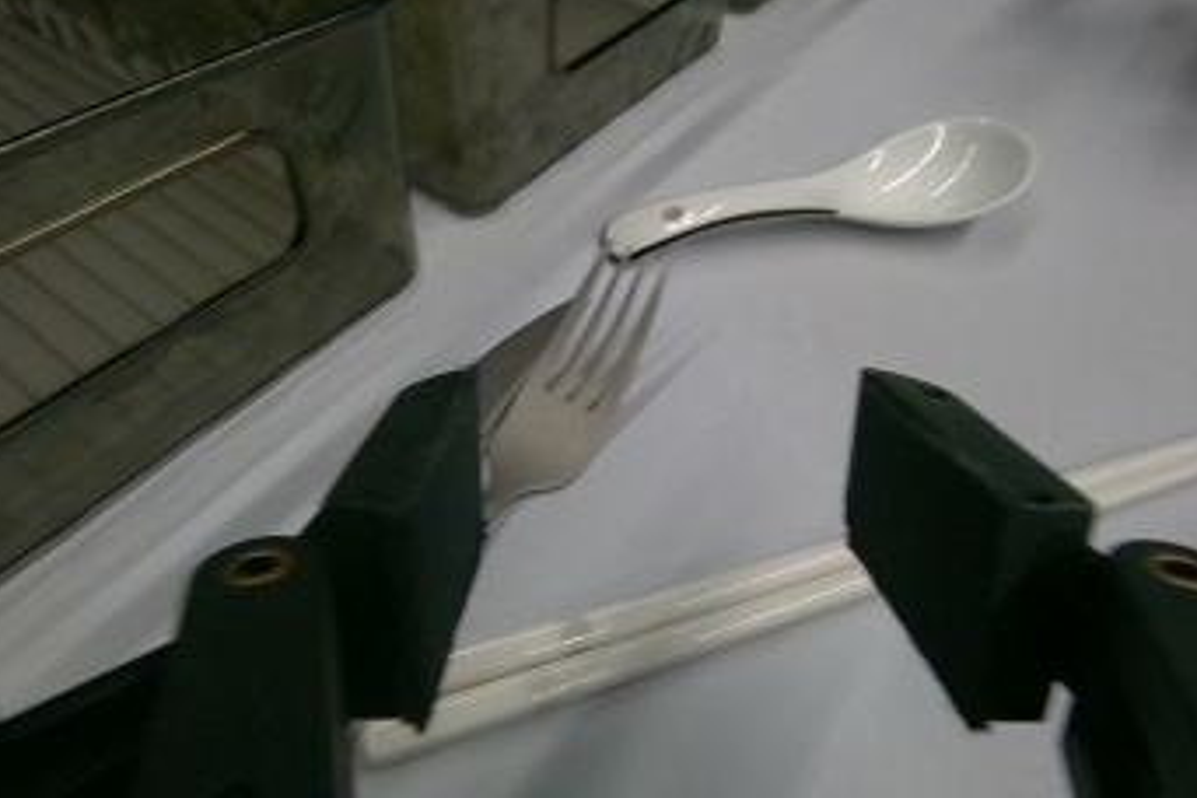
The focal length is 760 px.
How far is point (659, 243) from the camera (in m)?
0.217
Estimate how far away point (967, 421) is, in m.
0.083
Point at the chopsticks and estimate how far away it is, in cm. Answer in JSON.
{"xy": [701, 617], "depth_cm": 15.7}
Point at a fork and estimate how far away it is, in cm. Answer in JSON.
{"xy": [568, 407], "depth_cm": 18.7}
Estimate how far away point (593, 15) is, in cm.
29.6
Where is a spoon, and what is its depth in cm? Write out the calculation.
Pixel: (838, 190)
Endpoints: (602, 242), (1034, 155)
Size in pixels = √((1034 − 602)² + (242 − 155)²) = 441 px
Physical size ≈ 13.6 cm
Depth = focal length × physical size ÷ size in pixels = 760 × 13.6 ÷ 441 = 23.4 cm
